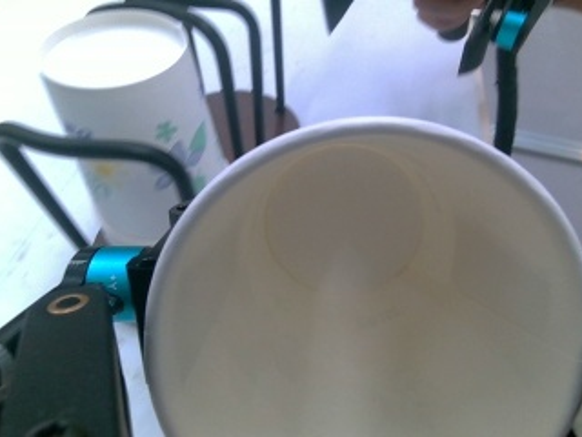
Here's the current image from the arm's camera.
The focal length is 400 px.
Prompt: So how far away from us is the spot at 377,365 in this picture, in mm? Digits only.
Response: 100

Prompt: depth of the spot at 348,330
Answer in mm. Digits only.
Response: 114

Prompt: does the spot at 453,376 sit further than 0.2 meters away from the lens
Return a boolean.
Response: False

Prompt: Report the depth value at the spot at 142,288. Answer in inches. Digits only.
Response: 3.2

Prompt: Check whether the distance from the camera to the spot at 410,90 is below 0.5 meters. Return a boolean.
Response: True

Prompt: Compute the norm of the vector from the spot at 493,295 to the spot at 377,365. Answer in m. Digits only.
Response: 0.034

